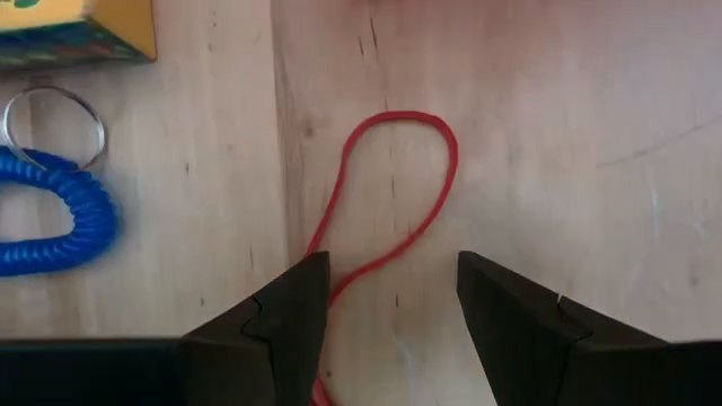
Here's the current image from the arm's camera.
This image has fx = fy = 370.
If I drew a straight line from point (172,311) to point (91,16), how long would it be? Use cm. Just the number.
8.1
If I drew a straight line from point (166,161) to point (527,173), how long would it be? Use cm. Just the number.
10.4
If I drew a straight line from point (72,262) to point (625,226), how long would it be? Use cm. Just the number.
15.8
